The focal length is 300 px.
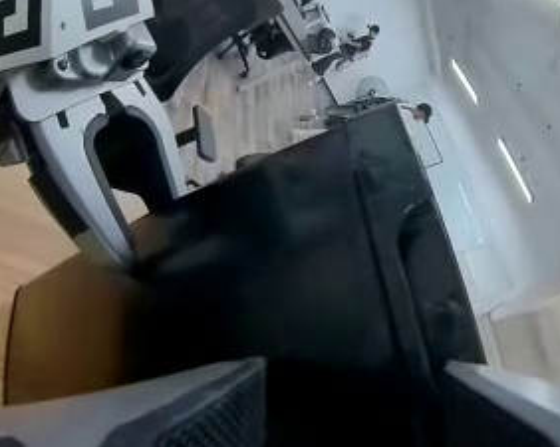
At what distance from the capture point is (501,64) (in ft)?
13.968

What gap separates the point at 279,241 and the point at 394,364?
0.063 metres

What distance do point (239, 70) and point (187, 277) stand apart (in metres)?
3.596

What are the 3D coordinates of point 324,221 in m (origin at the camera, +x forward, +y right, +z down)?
(0.115, 0.017, -0.001)

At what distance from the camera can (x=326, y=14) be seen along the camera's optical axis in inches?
209.82

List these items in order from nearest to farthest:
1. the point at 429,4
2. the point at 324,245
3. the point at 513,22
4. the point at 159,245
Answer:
the point at 324,245 < the point at 159,245 < the point at 513,22 < the point at 429,4

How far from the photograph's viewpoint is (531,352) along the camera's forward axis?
439.3 centimetres

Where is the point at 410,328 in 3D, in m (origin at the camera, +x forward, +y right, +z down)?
(0.090, 0.042, 0.035)

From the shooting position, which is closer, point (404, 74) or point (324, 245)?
point (324, 245)

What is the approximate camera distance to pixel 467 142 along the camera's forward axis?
16.105 ft

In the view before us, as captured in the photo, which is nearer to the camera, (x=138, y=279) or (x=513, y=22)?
(x=138, y=279)

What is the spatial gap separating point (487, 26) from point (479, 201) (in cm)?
342.3

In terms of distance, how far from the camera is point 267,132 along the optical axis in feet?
10.934

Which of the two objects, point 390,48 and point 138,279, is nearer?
point 138,279

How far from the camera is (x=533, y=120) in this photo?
3929 mm

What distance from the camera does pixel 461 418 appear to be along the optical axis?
67mm

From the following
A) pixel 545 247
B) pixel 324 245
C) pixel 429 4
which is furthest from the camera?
pixel 429 4

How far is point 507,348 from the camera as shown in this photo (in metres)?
4.699

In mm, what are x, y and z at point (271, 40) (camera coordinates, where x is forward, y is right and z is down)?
(2868, -159, -1879)

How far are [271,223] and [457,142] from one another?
242.01 inches

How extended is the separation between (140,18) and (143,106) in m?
0.064

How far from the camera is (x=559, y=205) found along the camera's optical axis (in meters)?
3.744

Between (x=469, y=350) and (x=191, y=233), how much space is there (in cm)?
12.6
